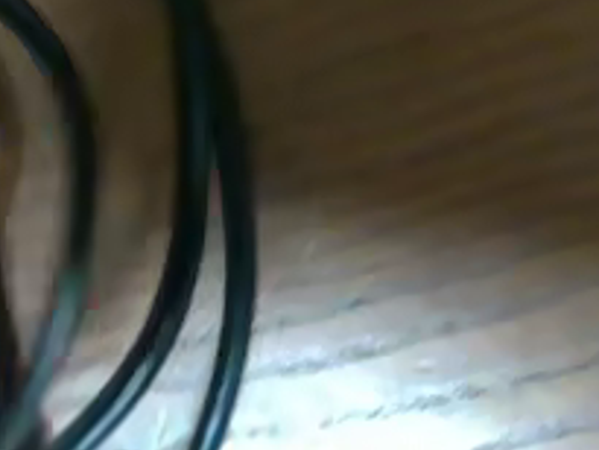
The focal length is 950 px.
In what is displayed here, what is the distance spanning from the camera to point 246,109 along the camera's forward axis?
0.475 feet

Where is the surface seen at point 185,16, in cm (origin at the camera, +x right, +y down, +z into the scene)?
(-1.7, -3.2, 14.3)

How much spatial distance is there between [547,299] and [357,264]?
0.029 meters

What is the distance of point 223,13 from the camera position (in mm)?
143

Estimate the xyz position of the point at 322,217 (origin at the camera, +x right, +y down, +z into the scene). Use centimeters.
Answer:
(0.4, -0.1, 14.6)

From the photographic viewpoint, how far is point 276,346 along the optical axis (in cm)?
14.9

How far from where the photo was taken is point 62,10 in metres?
0.145

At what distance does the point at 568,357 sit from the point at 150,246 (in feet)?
0.218

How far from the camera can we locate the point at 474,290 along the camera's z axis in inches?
5.71

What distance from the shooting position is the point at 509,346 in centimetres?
14.6

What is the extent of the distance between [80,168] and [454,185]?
58 mm

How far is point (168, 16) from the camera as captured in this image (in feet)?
0.472

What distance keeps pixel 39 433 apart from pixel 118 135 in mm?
49

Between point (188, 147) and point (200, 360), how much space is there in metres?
0.033

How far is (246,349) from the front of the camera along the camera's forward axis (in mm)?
149

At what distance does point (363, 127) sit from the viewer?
0.143m

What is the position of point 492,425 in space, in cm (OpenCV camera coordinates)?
(3.0, 3.1, 14.7)

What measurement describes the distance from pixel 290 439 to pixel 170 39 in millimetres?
65
